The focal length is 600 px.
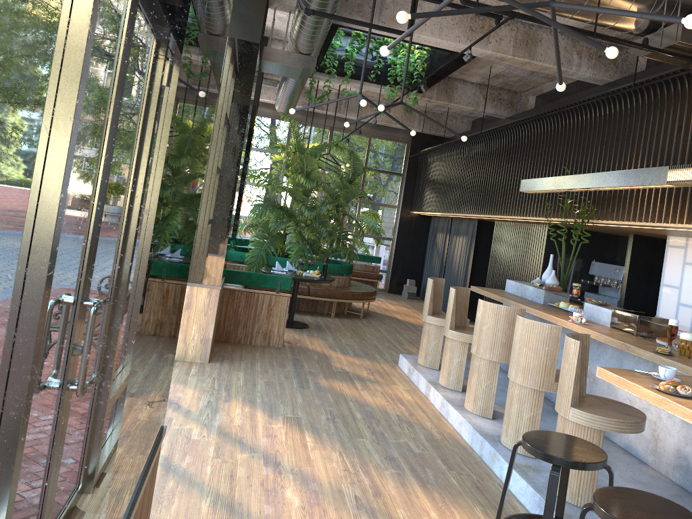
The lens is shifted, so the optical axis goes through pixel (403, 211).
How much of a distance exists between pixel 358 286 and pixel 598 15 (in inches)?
278

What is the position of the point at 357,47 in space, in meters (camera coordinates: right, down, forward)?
(-0.77, -2.75, 10.06)

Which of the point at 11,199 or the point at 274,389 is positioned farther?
the point at 274,389

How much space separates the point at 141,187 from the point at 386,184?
44.8ft

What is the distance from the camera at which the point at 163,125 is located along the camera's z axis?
125cm

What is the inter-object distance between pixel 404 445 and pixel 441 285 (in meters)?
2.72

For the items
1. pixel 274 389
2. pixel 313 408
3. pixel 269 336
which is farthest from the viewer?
pixel 269 336

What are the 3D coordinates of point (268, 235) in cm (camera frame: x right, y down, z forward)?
(-228, 41, 1015)

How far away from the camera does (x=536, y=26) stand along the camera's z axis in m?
7.64

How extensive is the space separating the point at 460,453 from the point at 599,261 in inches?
213

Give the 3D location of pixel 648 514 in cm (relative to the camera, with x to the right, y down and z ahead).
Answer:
(94, 116, 230)

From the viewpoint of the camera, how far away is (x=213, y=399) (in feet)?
16.3

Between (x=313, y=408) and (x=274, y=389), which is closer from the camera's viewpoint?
(x=313, y=408)

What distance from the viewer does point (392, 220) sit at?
49.0ft

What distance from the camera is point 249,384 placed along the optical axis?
553 cm

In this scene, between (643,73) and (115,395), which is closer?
(115,395)

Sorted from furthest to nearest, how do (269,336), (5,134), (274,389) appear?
1. (269,336)
2. (274,389)
3. (5,134)

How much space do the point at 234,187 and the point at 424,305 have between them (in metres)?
2.47

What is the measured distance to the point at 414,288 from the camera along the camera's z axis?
14.2 metres

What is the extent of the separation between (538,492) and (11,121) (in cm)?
356

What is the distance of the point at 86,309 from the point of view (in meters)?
1.22

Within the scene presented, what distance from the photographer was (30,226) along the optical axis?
1.19 metres

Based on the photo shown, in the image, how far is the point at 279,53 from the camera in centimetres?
709
